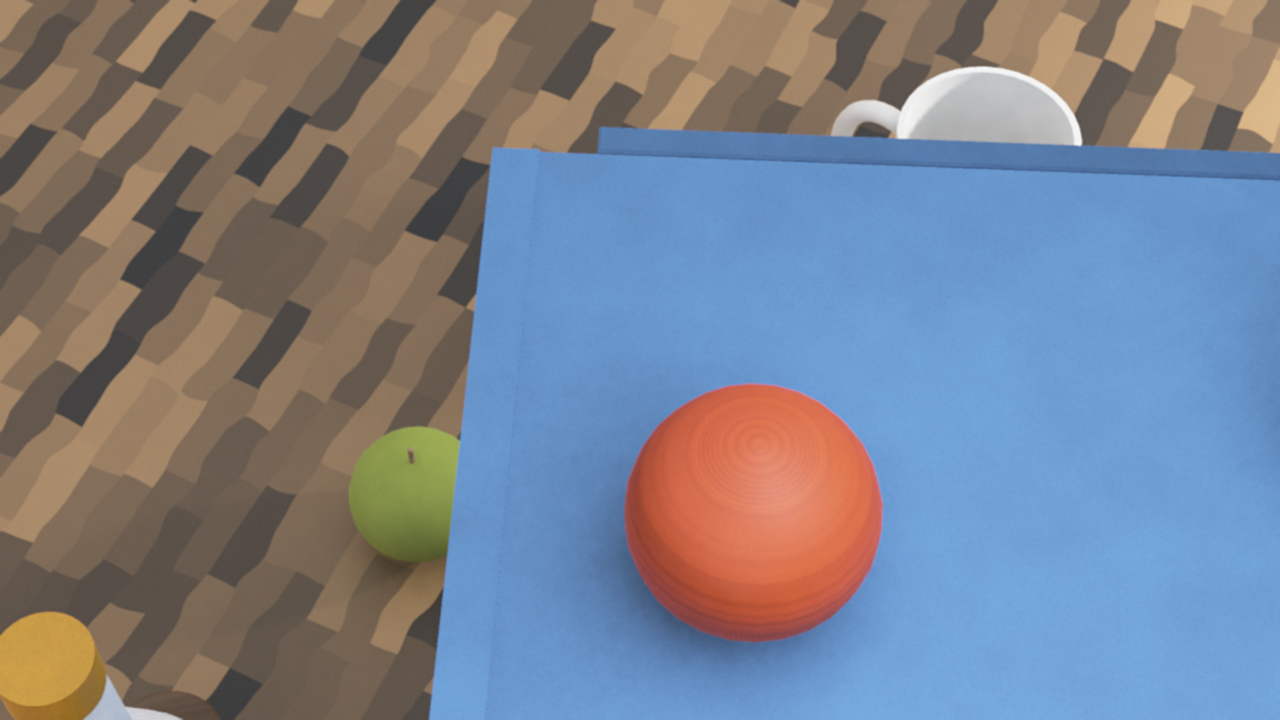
Query: From the camera, how far is the ball seen at (753, 513)? Give it in mm. Format: JSON
Result: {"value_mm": 445}
Query: how far away is pixel (435, 522) from the camera in this shot
Give it in mm. Format: JSON
Result: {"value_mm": 939}
Query: Tell me whether pixel (1016, 134) is closer to the camera than pixel (1196, 607). Format: JSON
Result: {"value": false}
Query: Check whether the distance from the camera to pixel (1044, 17) exceeds 2000 mm. Format: JSON
Result: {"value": false}
Query: Please determine how far apart the ball seen at (753, 513) and pixel (1044, 17) are. Give it in mm. Format: JSON
Result: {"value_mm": 782}
Query: I'm checking: pixel (1000, 107) further than 2000 mm from the camera? Format: JSON
Result: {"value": false}
Query: Say the depth of pixel (287, 194). Give it in mm. Format: JSON
Result: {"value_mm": 1099}
Query: What's the spatial distance between pixel (429, 473) and pixel (435, 522)? Give it in mm. Format: JSON
Result: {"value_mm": 22}
